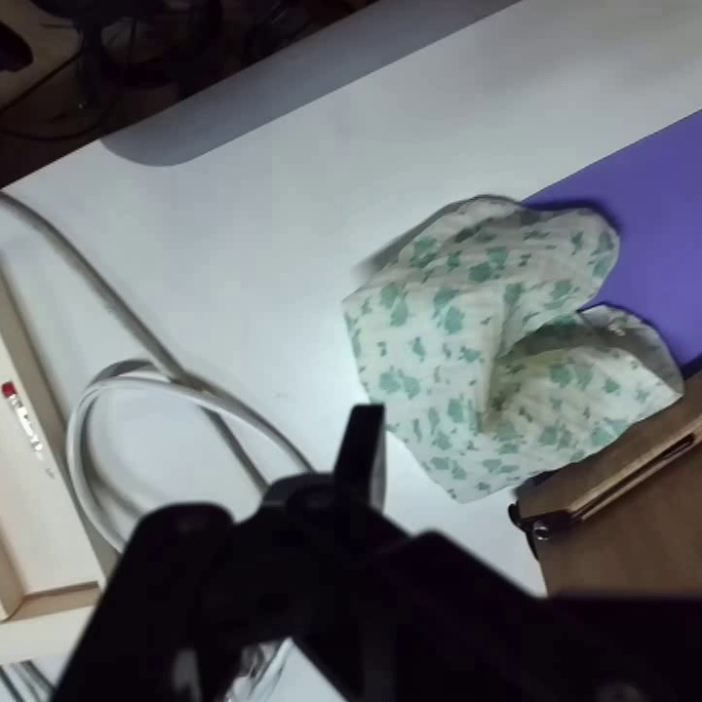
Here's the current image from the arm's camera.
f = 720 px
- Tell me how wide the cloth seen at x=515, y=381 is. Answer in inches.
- It measures about 5.6 in.
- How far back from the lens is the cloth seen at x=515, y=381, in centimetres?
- Somewhere near 39.9 cm.
